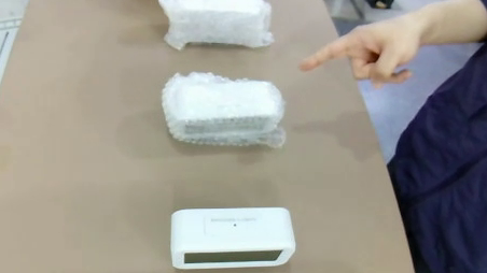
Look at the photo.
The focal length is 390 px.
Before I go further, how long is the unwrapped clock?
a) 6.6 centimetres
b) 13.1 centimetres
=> b
